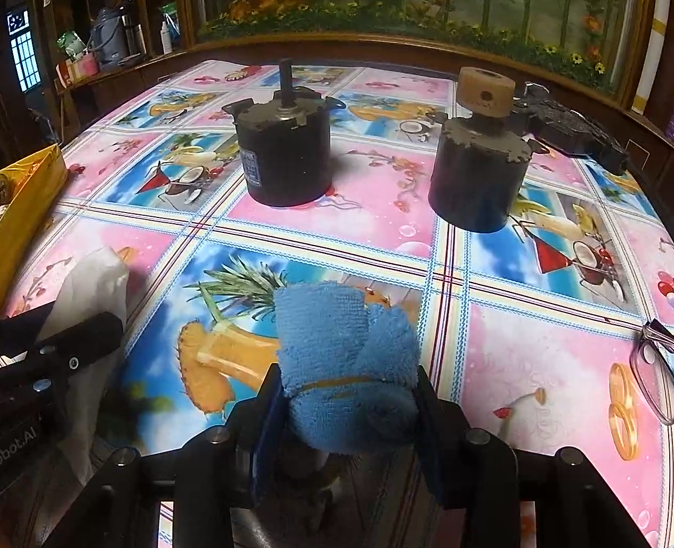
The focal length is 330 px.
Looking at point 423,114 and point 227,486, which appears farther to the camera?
point 423,114

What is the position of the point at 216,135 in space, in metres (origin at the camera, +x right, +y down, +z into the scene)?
(-0.123, -0.142, 0.296)

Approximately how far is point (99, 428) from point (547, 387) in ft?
0.690

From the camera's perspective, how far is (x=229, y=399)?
124 millimetres

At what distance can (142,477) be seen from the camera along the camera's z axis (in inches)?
2.34

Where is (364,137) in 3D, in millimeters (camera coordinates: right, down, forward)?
(24, -125, 280)

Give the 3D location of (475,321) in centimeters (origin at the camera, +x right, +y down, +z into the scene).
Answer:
(6.8, 2.3, 14.8)

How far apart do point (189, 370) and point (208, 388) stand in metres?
0.014

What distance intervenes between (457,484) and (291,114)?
0.608ft

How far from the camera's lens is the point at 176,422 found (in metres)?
0.115

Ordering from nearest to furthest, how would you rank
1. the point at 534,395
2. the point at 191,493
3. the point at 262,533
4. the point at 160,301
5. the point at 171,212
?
the point at 191,493
the point at 262,533
the point at 534,395
the point at 160,301
the point at 171,212

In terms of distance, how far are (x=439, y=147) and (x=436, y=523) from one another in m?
0.194

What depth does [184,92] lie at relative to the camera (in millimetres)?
425

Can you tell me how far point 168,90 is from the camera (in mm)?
427

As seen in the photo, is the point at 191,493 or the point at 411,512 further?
the point at 411,512

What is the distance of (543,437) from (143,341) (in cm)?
19.3

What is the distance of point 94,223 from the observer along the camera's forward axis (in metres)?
0.210

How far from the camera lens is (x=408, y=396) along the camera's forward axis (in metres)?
0.096

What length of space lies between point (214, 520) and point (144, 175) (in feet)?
0.951

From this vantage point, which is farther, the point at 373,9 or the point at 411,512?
the point at 373,9

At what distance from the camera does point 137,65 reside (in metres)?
1.084

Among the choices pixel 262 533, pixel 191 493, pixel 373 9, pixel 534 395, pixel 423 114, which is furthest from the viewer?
pixel 373 9

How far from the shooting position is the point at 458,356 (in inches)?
5.34
